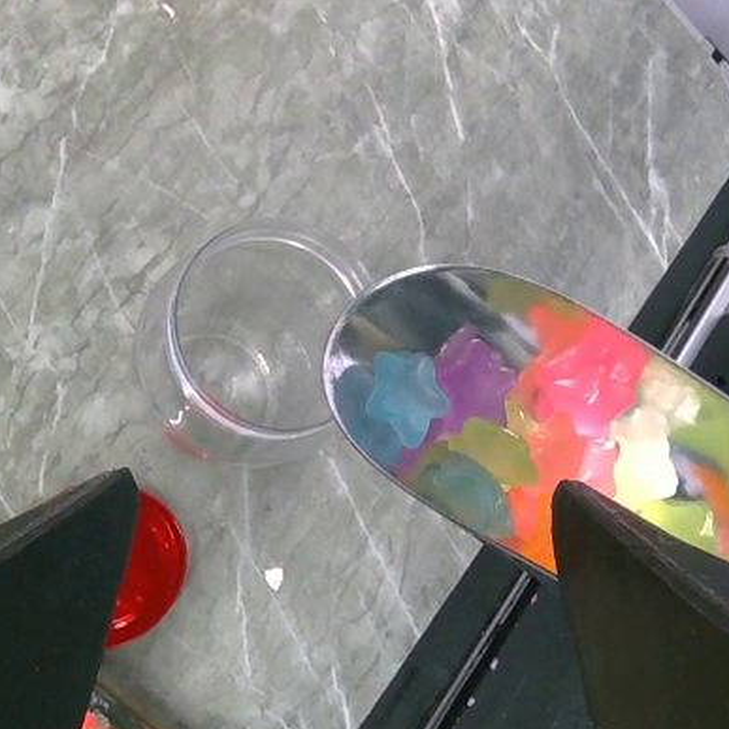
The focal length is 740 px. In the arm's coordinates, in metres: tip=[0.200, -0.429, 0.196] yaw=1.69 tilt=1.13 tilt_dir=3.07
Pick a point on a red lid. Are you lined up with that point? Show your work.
Red lid: pixel (157, 571)
Spot straight below the gripper: (197, 530)
Error right in the image ≈ -0.016 m
Error up in the image ≈ -0.017 m
Image right, in the arm's axes = (cos(yaw), sin(yaw)) = (cos(1.69), sin(1.69)) = (-0.119, 0.993)
Image up, in the arm's axes = (-sin(yaw), cos(yaw)) = (-0.993, -0.119)
Move = error right × image right + error up × image up = -0.016 × (-0.119, 0.993) + (-0.017) × (-0.993, -0.119) = (0.019, -0.014) m
New position = tip + move = (0.200, -0.429) + (0.019, -0.014) = (0.219, -0.443) m
Distance to move = √(0.019² + (-0.014)²) = 0.024 m
Lined up (within 0.02 m)? 0.024 ≥ 0.02, so no
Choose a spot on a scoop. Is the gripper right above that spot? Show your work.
Scoop: pixel (483, 388)
Spot straight below the gripper: (197, 530)
Error right in the image ≈ 0.033 m
Error up in the image ≈ 0.025 m
Image right, in the arm's axes = (cos(yaw), sin(yaw)) = (cos(1.69), sin(1.69)) = (-0.119, 0.993)
Image up, in the arm's axes = (-sin(yaw), cos(yaw)) = (-0.993, -0.119)
Move = error right × image right + error up × image up = 0.033 × (-0.119, 0.993) + 0.025 × (-0.993, -0.119) = (-0.029, 0.030) m
New position = tip + move = (0.200, -0.429) + (-0.029, 0.030) = (0.171, -0.399) m
Distance to move = √((-0.029)² + 0.030²) = 0.042 m
Lined up (within 0.02 m)? 0.042 ≥ 0.02, so no
